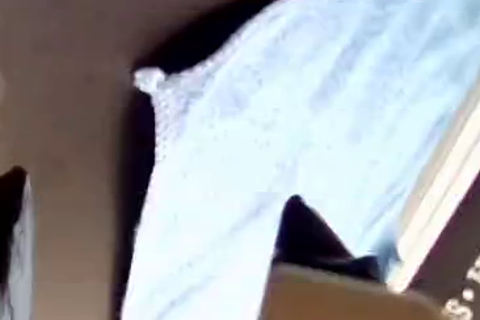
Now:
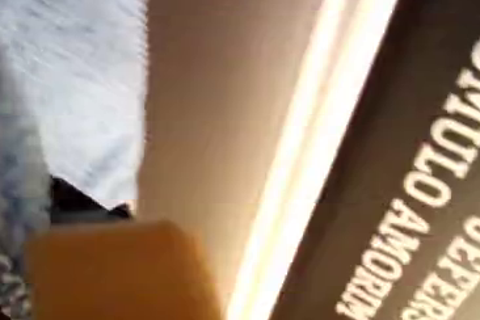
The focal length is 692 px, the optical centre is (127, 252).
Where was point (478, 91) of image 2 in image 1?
out of view
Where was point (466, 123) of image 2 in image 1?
out of view
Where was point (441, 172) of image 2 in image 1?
out of view
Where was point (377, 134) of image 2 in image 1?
out of view
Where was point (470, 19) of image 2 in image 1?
out of view
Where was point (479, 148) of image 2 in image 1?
out of view
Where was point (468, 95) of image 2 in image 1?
out of view
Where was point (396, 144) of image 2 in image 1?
out of view
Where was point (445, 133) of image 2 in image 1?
out of view
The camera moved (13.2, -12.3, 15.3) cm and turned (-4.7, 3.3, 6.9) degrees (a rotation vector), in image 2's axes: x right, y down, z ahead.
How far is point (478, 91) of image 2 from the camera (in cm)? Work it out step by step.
In image 1: out of view, so can't triangulate
Depth: about 36.5 cm
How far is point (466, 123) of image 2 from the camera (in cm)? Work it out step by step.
In image 1: out of view, so can't triangulate
Depth: about 38.3 cm
